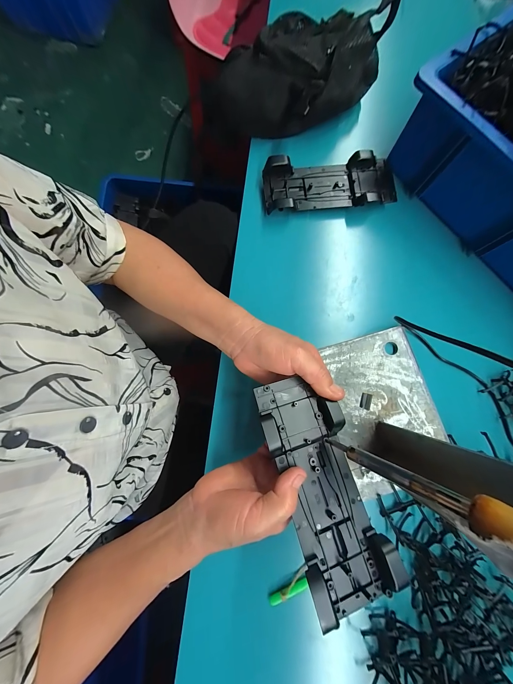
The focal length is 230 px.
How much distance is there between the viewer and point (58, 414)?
175 millimetres

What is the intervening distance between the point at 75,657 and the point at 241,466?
0.658 feet

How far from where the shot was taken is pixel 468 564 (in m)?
0.270

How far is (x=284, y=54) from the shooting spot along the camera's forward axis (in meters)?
0.304

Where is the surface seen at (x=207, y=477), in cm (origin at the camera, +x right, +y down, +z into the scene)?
(-5.0, 13.9, 23.7)

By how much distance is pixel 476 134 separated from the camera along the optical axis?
268 mm

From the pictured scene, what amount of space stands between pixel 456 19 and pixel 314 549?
3.876 feet

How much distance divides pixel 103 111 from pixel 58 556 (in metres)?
1.874

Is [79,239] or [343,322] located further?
[343,322]

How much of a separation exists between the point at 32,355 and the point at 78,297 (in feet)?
0.211

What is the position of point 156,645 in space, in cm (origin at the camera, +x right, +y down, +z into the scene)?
(-30.0, 91.3, 70.1)

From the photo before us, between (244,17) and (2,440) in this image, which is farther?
(244,17)

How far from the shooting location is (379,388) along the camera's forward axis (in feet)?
1.027

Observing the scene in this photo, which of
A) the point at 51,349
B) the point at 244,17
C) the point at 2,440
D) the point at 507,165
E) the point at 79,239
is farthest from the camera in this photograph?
the point at 244,17

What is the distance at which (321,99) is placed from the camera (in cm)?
32.1

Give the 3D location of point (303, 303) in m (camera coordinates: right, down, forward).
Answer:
(0.068, -0.056, 0.340)

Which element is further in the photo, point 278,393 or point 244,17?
point 244,17

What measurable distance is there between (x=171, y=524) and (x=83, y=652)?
0.396ft

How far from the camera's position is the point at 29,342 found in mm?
164

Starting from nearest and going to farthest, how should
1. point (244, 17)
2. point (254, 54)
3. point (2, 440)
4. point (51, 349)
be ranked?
point (2, 440), point (51, 349), point (254, 54), point (244, 17)

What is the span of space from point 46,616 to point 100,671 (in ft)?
2.881

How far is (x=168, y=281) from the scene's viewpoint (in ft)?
0.881

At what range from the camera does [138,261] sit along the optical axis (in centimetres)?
27.4
